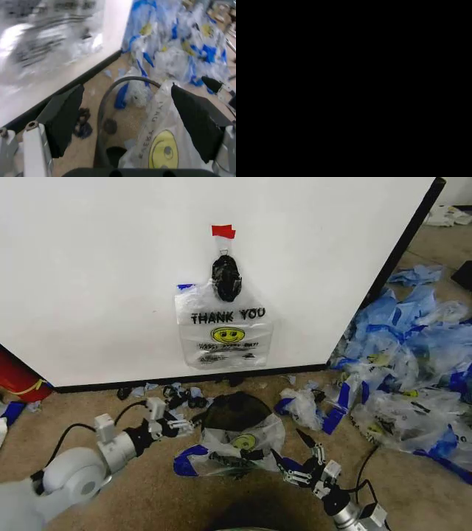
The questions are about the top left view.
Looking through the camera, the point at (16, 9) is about 20.4 cm away.
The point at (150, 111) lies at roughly 33.4 cm from the camera.
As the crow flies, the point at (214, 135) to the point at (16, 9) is 29.7 cm.
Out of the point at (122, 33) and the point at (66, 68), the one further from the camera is the point at (122, 33).
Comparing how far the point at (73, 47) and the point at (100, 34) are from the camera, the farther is the point at (100, 34).
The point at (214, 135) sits 7.6 cm from the camera.
